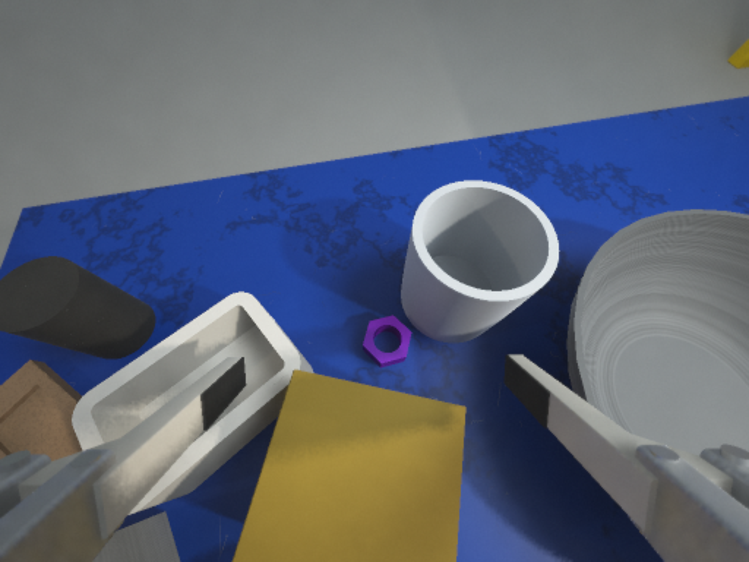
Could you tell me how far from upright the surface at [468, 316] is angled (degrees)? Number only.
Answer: 1
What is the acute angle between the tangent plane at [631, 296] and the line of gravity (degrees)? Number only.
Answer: 49
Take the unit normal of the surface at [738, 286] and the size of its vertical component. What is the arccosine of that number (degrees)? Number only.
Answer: 51
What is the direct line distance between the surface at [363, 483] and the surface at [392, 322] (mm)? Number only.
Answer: 88
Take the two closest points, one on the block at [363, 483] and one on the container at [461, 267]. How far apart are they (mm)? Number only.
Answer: 41
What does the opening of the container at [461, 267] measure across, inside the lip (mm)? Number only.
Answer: 57
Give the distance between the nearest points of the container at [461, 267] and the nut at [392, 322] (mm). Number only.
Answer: 8
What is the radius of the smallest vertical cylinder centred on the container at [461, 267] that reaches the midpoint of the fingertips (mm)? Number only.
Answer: 77
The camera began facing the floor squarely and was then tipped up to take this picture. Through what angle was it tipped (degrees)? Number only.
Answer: 27
